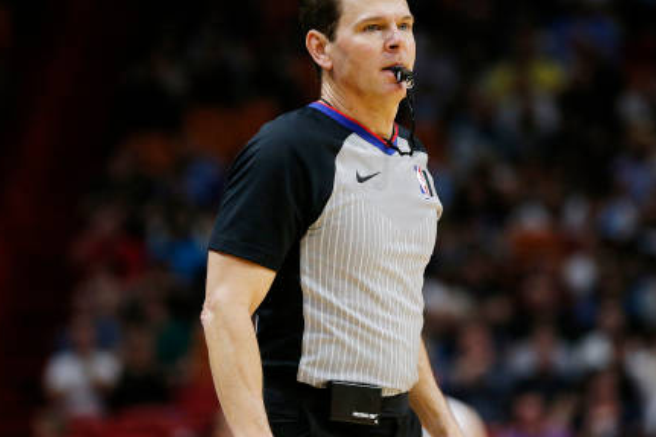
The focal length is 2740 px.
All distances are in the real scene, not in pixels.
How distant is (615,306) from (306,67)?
9.82 meters

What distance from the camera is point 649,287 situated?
2356cm

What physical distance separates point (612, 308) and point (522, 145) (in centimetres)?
582

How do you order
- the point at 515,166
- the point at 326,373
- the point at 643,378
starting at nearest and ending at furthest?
the point at 326,373 < the point at 643,378 < the point at 515,166

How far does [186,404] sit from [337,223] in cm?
1847

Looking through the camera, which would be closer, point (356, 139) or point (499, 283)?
point (356, 139)

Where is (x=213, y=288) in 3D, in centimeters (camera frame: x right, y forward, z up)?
(-24, 585, -15)

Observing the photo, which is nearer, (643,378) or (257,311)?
(257,311)

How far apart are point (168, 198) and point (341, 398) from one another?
72.7 ft

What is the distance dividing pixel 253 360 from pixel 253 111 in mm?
25340

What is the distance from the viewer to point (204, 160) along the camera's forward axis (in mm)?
29096

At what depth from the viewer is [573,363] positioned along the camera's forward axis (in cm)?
2241

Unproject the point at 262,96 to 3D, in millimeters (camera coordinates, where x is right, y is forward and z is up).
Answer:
(-741, 31064, 1379)

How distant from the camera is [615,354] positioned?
860 inches

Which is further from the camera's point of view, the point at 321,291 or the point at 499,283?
the point at 499,283

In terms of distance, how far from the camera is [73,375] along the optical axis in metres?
24.9

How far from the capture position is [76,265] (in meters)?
28.2

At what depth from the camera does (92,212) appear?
2903 centimetres

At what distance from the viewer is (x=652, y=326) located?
22732mm

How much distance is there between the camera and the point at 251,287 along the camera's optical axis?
5.87 m

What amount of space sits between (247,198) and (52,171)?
24105 mm

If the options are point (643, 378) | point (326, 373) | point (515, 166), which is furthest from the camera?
point (515, 166)

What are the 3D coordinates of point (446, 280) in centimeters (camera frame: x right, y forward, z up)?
(109, 2525, -58)
